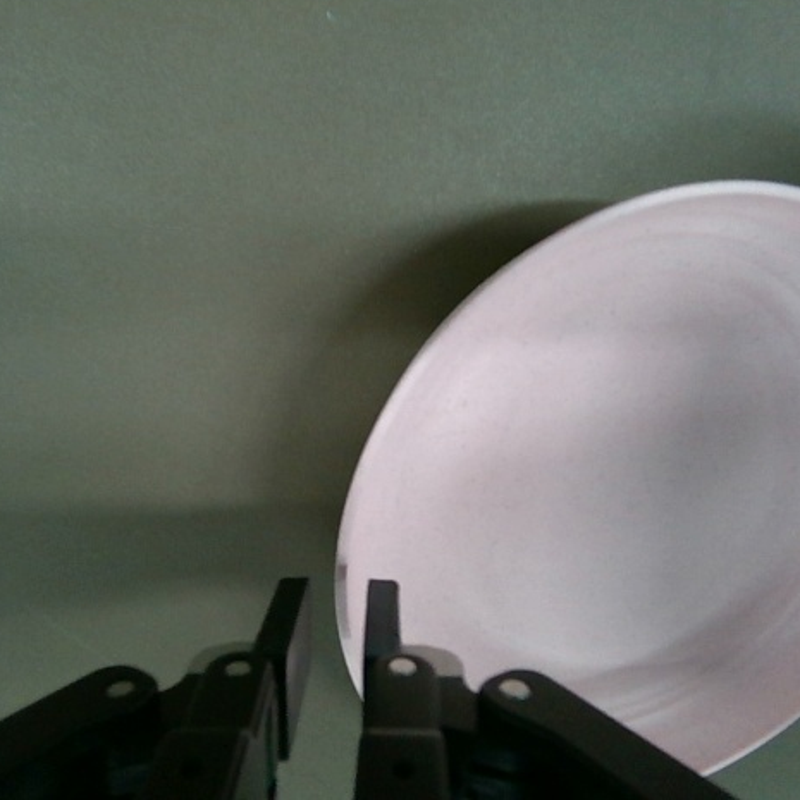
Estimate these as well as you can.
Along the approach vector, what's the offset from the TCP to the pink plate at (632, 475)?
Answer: approx. 4.4 cm
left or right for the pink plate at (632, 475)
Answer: right
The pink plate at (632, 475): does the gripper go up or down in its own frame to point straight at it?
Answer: up
